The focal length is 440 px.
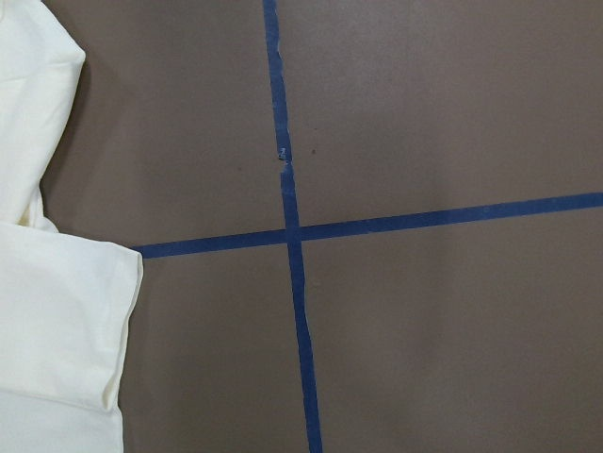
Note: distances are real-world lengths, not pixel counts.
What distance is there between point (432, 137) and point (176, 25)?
0.204 metres

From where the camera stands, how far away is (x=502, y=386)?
0.298 m

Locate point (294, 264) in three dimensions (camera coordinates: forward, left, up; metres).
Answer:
(0.311, 0.006, -0.028)

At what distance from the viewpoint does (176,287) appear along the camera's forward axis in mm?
317

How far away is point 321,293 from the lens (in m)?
0.309

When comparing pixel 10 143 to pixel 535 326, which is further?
pixel 10 143

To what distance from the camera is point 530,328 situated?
298 mm

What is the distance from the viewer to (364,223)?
0.308 meters

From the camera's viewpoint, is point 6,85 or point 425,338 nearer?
point 425,338

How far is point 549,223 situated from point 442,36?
5.89 inches

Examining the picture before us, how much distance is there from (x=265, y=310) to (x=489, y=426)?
0.568 feet

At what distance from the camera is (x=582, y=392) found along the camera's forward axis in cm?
29.4

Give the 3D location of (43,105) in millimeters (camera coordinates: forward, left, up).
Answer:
(319, 190, 88)

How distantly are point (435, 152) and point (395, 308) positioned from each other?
0.112m

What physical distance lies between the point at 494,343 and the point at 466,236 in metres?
0.075

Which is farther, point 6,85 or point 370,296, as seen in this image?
point 6,85

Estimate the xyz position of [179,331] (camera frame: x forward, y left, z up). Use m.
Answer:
(0.316, 0.089, -0.077)

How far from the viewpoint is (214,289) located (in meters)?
0.315

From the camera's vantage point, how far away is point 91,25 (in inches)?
12.93

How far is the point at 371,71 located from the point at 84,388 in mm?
309

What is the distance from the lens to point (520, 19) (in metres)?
0.303
